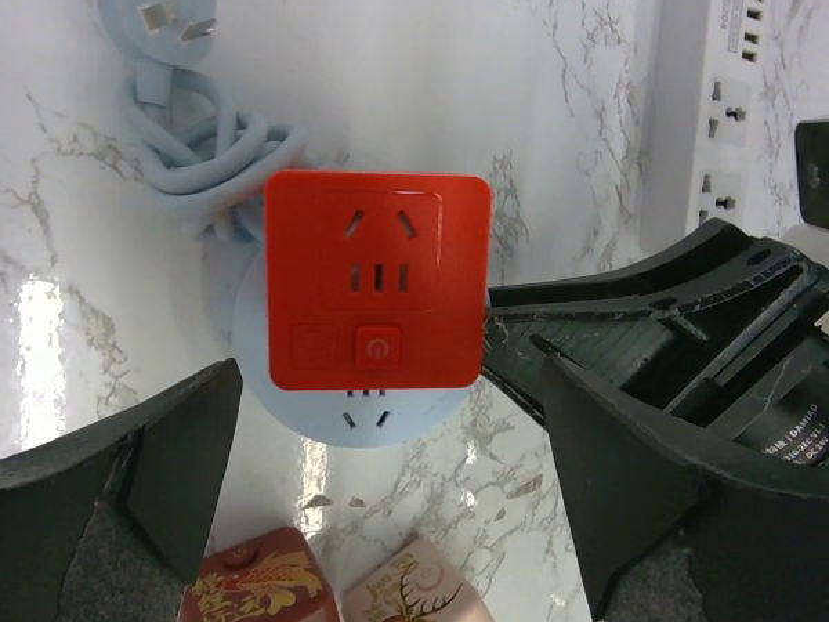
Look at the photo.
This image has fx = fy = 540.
To line the gripper up with the white power strip, it needs to move 17 cm to the right.
The separation between the fingertips and the orange-red cube socket measures 3 cm.
The forward offset of the white power strip from the gripper's fingertips along the gripper's axis is 19 cm.
